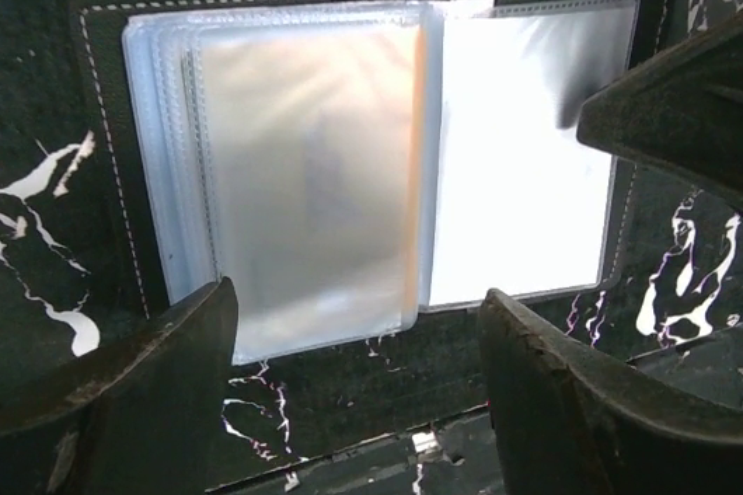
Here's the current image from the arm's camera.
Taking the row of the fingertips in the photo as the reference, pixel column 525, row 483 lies below it.
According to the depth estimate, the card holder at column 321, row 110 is 6 inches from the camera.
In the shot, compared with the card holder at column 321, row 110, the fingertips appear lower.
